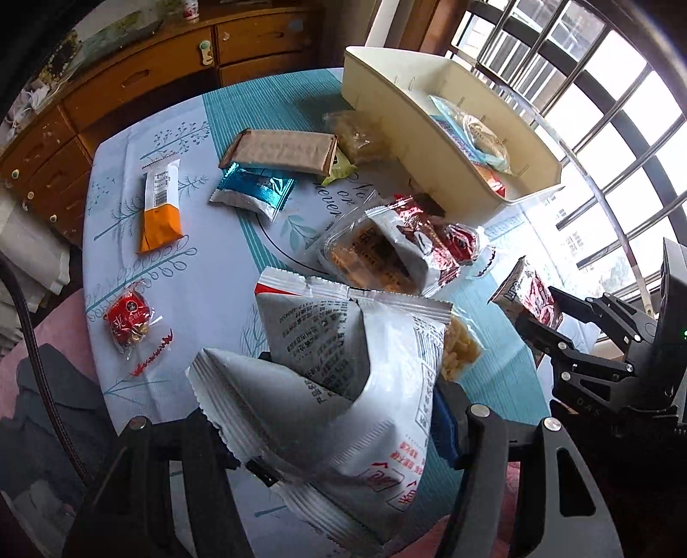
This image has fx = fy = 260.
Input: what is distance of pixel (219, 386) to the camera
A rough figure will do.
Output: 0.07 m
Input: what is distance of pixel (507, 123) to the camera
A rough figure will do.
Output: 0.31 m
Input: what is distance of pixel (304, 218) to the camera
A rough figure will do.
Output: 0.25 m
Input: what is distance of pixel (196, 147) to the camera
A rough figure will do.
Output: 0.26 m
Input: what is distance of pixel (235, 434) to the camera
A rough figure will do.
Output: 0.06 m
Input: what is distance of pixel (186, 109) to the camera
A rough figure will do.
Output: 0.29 m
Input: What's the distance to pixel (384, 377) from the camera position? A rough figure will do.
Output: 0.07 m
